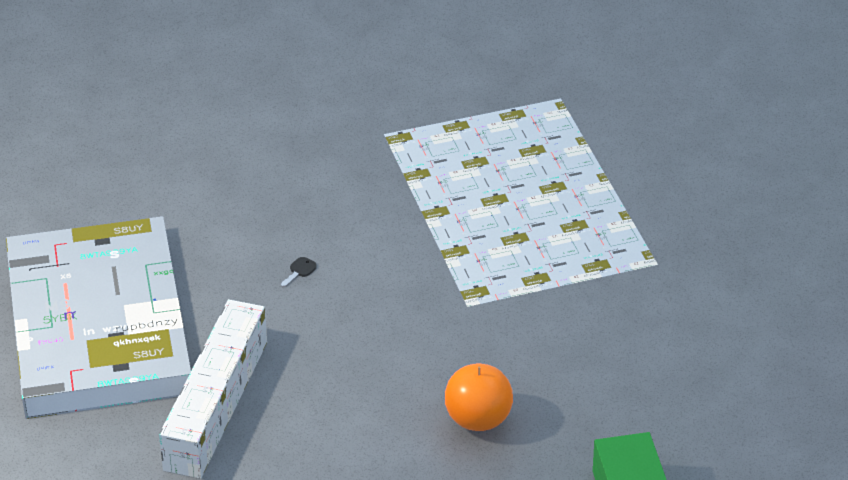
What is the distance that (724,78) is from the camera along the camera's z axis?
2.718 meters

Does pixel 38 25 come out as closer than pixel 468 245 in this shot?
No

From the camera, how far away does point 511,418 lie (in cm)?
231.2

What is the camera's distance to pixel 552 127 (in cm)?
265.2

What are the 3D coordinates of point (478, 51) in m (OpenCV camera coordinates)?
(0.064, -0.220, 2.760)

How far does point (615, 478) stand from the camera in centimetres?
219.0

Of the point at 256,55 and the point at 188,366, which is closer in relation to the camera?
the point at 188,366

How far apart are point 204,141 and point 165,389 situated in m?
0.402

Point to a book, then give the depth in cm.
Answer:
[96, 317], 238.1 cm

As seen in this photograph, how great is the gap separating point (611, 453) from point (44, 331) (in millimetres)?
585

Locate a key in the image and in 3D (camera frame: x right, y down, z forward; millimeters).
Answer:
(300, 269), at (-129, 31, 2472)

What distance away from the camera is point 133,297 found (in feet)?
7.883

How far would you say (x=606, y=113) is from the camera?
2671 millimetres

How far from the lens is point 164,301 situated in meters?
2.398

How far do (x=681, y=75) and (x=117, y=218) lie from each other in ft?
2.204

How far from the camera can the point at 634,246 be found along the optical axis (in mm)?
2500

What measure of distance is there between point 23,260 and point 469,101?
55.4 cm

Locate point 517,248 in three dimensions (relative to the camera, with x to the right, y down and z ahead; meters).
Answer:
(0.099, 0.009, 2.499)
